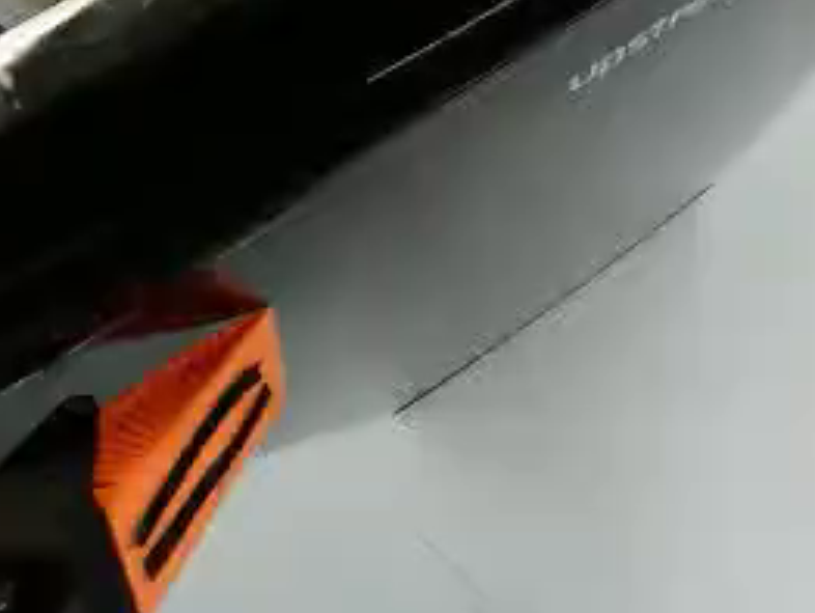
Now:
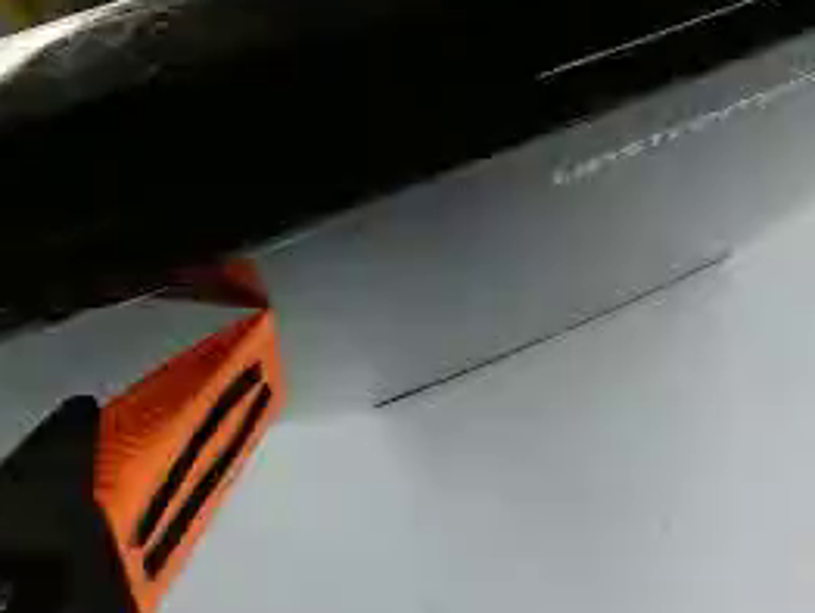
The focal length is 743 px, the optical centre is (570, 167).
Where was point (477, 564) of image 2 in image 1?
[475, 498]
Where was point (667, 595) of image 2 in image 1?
[661, 517]
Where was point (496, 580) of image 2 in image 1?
[494, 512]
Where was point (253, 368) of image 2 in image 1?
on the gripper
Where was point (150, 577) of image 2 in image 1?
on the gripper
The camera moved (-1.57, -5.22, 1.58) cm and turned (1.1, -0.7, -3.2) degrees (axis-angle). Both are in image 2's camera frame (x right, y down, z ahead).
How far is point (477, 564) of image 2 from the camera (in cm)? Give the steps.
Match in image 1: (475, 498)
Lens distortion: small
With the camera's turn undone = (475, 498) rotated by (-1.1, 0.7, 3.2) degrees = (465, 509)
Parallax in y = 509 - 564 = -55 px
Pixels from centre = 509 - 167 = 342 px
Depth = (focal length * move down - pixels from centre * move ahead) / parallax = (743 * (-5.22) - 342 * 1.58) / (-55) = (-3878.46 - 540.36) / (-55) = -4418.82 / (-55) = 80.3 cm
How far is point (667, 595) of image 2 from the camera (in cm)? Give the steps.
Match in image 1: (661, 517)
Lens distortion: small
With the camera's turn undone = (661, 517) rotated by (-1.1, 0.7, 3.2) degrees = (651, 540)
Parallax in y = 540 - 595 = -55 px
Pixels from centre = 540 - 167 = 373 px
Depth = (focal length * move down - pixels from centre * move ahead) / parallax = (743 * (-5.22) - 373 * 1.58) / (-55) = (-3878.46 - 589.34) / (-55) = -4467.8 / (-55) = 81.2 cm
